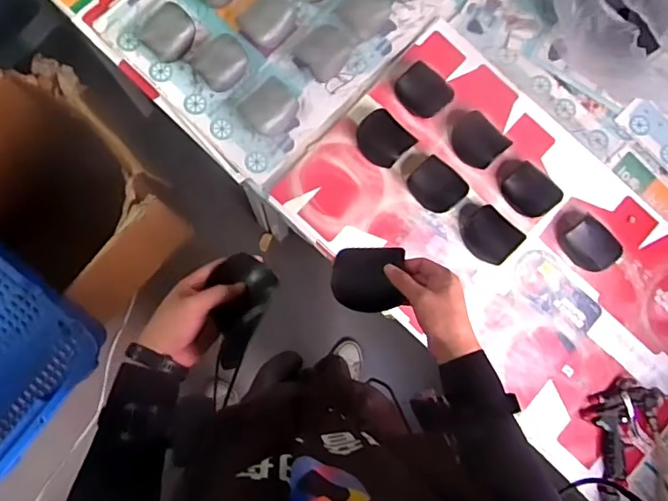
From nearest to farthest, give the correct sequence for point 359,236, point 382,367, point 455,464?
point 455,464 → point 359,236 → point 382,367

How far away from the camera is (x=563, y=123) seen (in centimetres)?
97.2

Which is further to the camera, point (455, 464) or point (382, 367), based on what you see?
point (382, 367)

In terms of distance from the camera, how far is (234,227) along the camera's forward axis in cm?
167.7

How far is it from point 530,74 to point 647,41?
0.19 meters

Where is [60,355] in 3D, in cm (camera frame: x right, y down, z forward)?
(-53.8, 20.7, 101.8)

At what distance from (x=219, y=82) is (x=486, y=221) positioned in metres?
0.53

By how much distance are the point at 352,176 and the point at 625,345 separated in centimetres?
59.0

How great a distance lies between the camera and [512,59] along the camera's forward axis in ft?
3.23

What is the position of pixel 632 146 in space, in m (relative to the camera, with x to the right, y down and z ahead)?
(0.566, -0.197, 0.984)

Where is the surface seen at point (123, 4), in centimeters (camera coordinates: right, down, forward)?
(-37.6, -43.9, 92.7)

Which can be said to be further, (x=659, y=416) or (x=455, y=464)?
(x=659, y=416)

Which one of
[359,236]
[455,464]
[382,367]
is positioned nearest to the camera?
[455,464]

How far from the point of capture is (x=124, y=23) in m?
0.92

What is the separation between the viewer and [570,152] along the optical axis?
95.8 centimetres

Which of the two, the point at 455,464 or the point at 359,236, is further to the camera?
the point at 359,236

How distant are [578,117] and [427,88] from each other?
301 mm

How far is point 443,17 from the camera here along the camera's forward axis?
3.226ft

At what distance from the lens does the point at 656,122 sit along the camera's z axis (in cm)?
96.5

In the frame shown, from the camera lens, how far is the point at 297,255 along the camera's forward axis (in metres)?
1.64

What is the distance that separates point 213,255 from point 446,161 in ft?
3.28

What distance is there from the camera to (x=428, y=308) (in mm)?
602

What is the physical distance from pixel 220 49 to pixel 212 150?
0.17 meters
